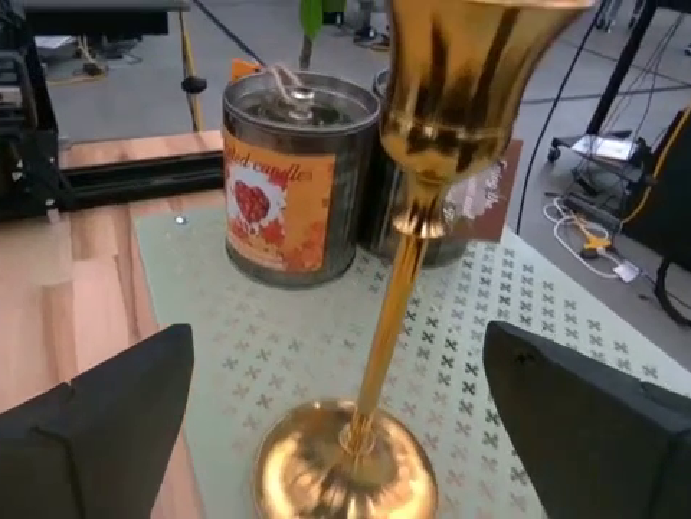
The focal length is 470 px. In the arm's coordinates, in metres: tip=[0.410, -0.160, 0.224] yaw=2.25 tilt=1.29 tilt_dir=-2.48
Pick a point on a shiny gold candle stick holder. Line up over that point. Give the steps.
Shiny gold candle stick holder: pixel (344, 467)
Spot straight below the gripper: (342, 343)
Gap right in the image: about 0.011 m
Gap up in the image: about 0.010 m, after correcting for the viewing angle (in raw pixels, the point is below the landing spot)
Image right, in the arm's axes = (cos(yaw), sin(yaw)) = (cos(2.25), sin(2.25)) = (-0.628, 0.778)
Image up, in the arm's axes = (-sin(yaw), cos(yaw)) = (-0.778, -0.628)
Move = gap right * image right + gap up * image up = 0.011 * (-0.628, 0.778) + 0.010 * (-0.778, -0.628) = (-0.015, 0.002) m
Target = tip + move = (0.410, -0.160) + (-0.015, 0.002) = (0.395, -0.158) m
Distance to move = sqrt((-0.015)^2 + 0.002^2) = 0.015 m
Lined up to begin with (within 0.02 m)? 0.015 < 0.02, so yes
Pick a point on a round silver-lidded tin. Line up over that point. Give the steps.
Round silver-lidded tin: pixel (298, 137)
Spot straight below the gripper: (342, 343)
Gap right in the image: about -0.010 m
Gap up in the image: about 0.116 m
Image right, in the arm's axes = (cos(yaw), sin(yaw)) = (cos(2.25), sin(2.25)) = (-0.628, 0.778)
Image up, in the arm's axes = (-sin(yaw), cos(yaw)) = (-0.778, -0.628)
Move = gap right * image right + gap up * image up = -0.010 * (-0.628, 0.778) + 0.116 * (-0.778, -0.628) = (-0.084, -0.081) m
Target = tip + move = (0.410, -0.160) + (-0.084, -0.081) = (0.326, -0.241) m
Distance to move = sqrt((-0.084)^2 + (-0.081)^2) = 0.117 m
Lined up to begin with (within 0.02 m)? 0.117 >= 0.02, so no
